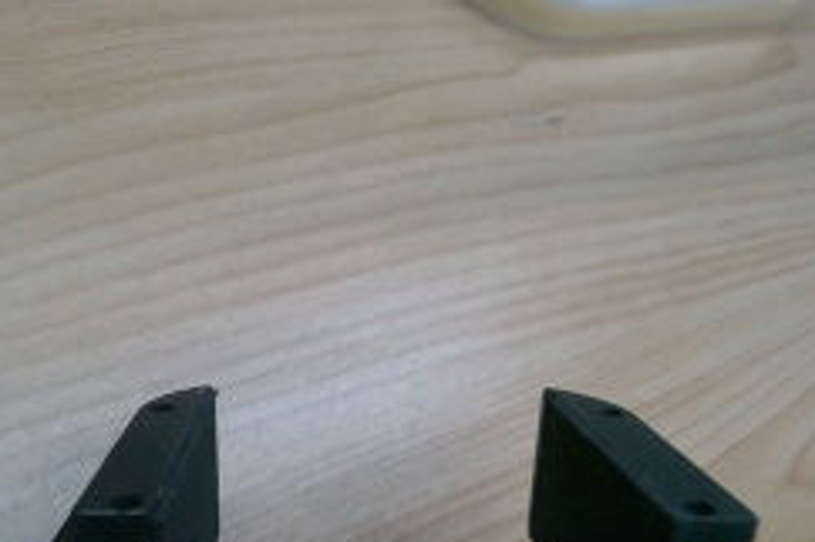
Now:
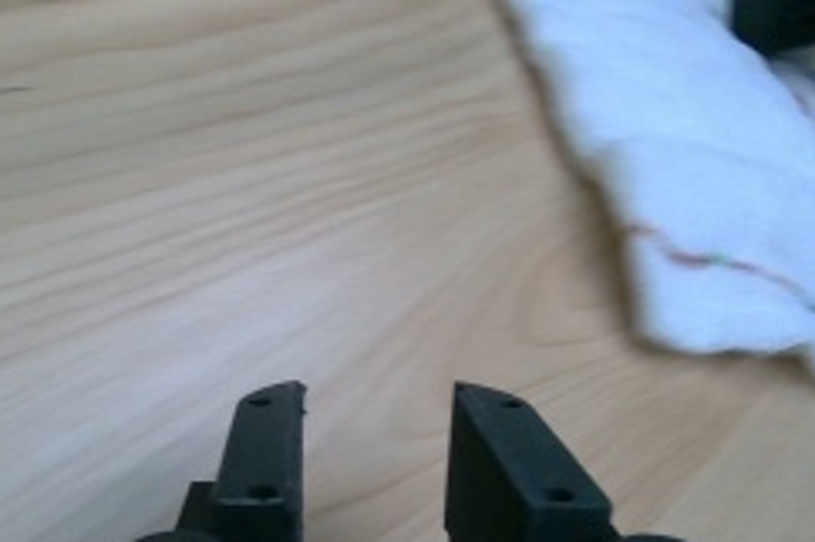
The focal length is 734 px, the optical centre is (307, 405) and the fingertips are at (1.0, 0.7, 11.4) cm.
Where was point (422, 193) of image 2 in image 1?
out of view
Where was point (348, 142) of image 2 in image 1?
[799, 196]
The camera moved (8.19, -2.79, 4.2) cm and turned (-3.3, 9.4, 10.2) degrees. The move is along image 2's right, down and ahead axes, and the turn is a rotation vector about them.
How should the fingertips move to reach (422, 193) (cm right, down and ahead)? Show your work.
In image 1: out of view, so can't triangulate
Estimated depth ≈ 18.2 cm
Right of the camera = (x − centre x) × depth ÷ focal length = (422 − 307) × 18.2 ÷ 734 = 2.9 cm
Down from the camera = (y − centre y) × depth ÷ focal length = (193 − 405) × 18.2 ÷ 734 = -5.3 cm
From the fingertips = (right, down, depth) − fingertips = (2.9, -5.3, 18.2) − (1.0, 0.7, 11.4) = (1.9, -6.0, 6.8) cm
Would closing now pinch that exact spot? no
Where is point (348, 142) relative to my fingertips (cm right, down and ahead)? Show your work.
In image 1: (799, 196)
Lens distortion: small
With the camera's turn undone = (799, 196) rotated by (3.3, -9.4, -10.2) degrees = (605, 101)
Parallax in x = 605 − 348 = 257 px
Pixels from centre = 605 − 307 = 298 px
Depth = (focal length × move right − pixels from centre × move ahead) ÷ parallax = (734 × 8.19 − 298 × 4.2) ÷ 257 = (6011.46 − 1251.6) ÷ 257 = 4759.86 ÷ 257 = 18.5 cm
Right of the camera = (x − centre x) × depth ÷ focal length = (348 − 307) × 18.5 ÷ 734 = 1.0 cm
Down from the camera = (y − centre y) × depth ÷ focal length = (142 − 405) × 18.5 ÷ 734 = -6.6 cm
From the fingertips = (right, down, depth) − fingertips = (1.0, -6.6, 18.5) − (1.0, 0.7, 11.4) = (0.0, -7.3, 7.1) cm
Would closing now pinch that exact spot? no
